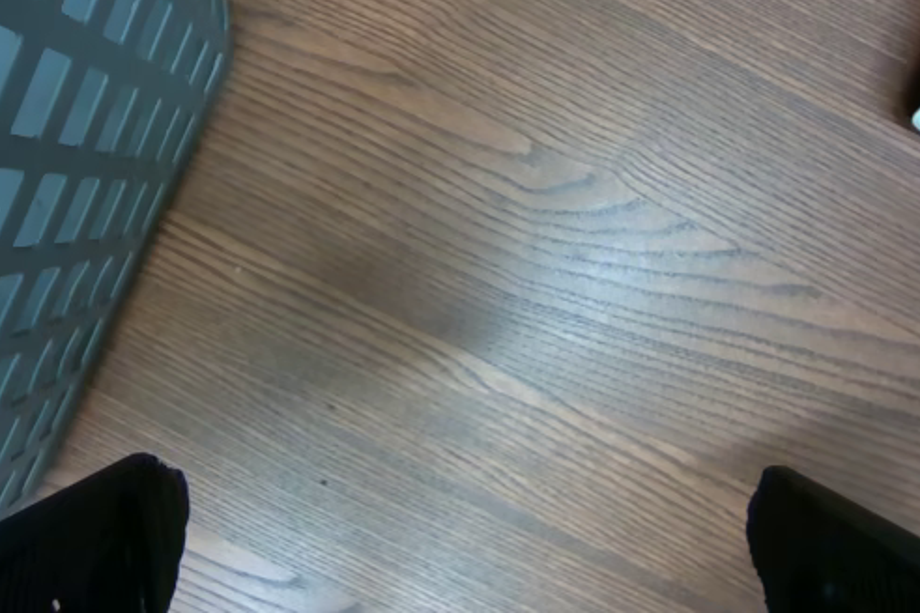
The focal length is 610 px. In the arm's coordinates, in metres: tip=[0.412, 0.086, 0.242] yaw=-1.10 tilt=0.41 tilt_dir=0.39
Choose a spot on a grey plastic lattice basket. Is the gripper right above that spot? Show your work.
Grey plastic lattice basket: pixel (43, 43)
Where the gripper would land: (442, 315)
Offset right in the image ≈ -0.112 m
Offset up in the image ≈ 0.094 m
Image right, in the arm's axes = (cos(yaw), sin(yaw)) = (cos(-1.10), sin(-1.10)) = (0.454, -0.891)
Image up, in the arm's axes = (-sin(yaw), cos(yaw)) = (0.891, 0.454)
Move = offset right · image right + offset up · image up = -0.112 · (0.454, -0.891) + 0.094 · (0.891, 0.454) = (0.033, 0.142) m
Target = tip + move = (0.412, 0.086) + (0.033, 0.142) = (0.445, 0.228) m
Length of the move = √(0.033² + 0.142²) = 0.146 m
Lined up (within 0.02 m)? 0.146 ≥ 0.02, so no
